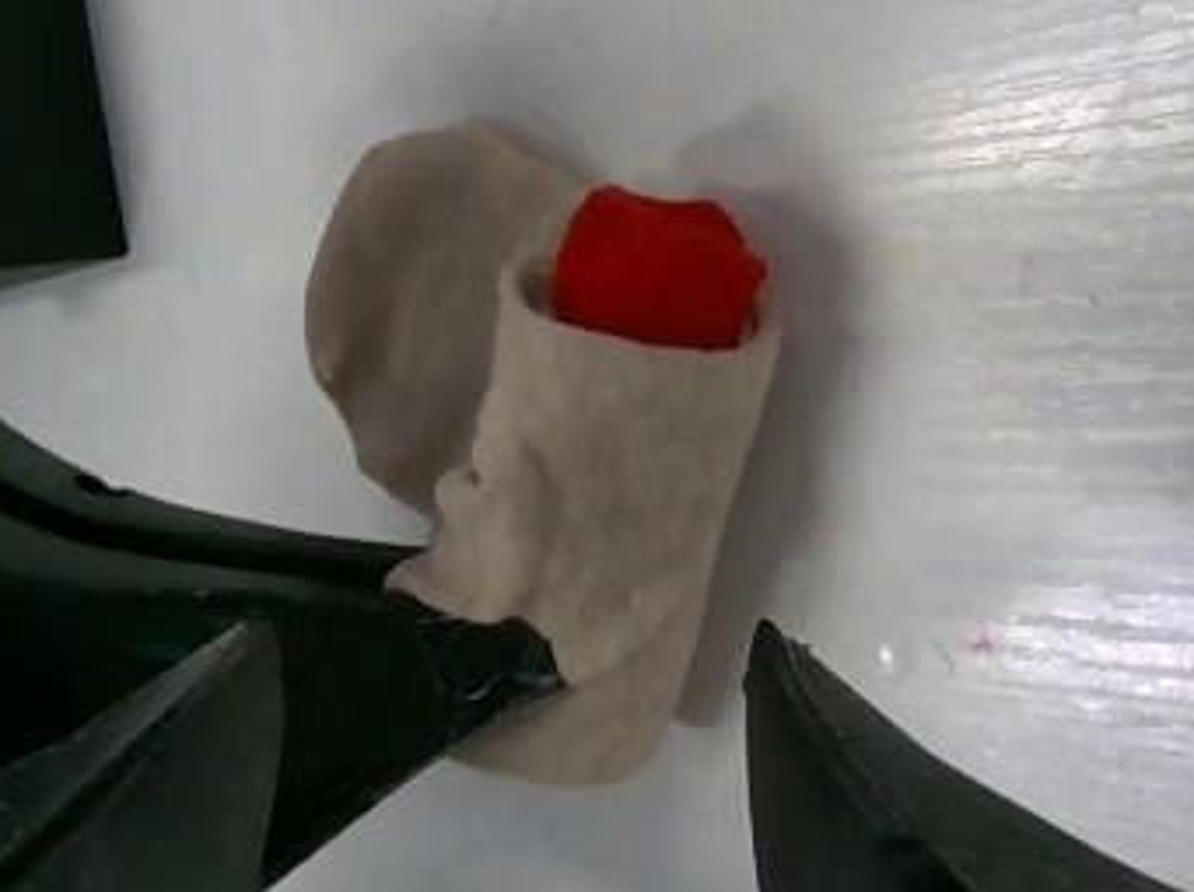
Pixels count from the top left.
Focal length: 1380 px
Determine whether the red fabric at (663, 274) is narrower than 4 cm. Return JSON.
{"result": true}
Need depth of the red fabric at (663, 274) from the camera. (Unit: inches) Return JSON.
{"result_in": 7.3}
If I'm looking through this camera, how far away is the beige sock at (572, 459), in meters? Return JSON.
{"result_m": 0.192}
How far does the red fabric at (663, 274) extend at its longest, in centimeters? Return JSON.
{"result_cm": 2.8}
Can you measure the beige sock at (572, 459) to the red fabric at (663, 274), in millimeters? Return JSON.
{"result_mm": 28}
